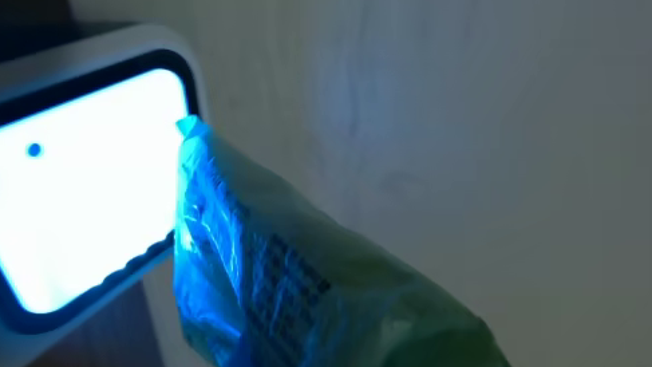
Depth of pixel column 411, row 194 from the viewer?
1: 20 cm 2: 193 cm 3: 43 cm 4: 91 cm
1
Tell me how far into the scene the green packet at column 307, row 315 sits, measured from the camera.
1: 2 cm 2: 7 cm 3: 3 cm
2
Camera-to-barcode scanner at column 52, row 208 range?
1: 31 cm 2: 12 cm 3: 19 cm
2
